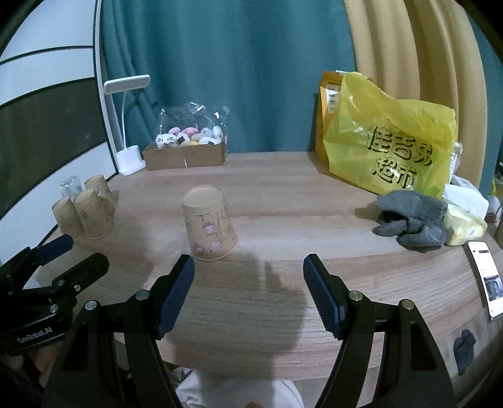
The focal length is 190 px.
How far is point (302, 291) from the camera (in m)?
0.200
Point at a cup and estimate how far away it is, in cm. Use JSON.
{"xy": [210, 231], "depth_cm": 23.1}
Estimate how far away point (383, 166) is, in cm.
32.2
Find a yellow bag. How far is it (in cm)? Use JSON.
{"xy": [385, 143], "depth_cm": 31.9}
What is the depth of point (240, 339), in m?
0.158
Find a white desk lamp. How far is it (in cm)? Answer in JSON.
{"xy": [129, 162], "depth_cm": 56.7}
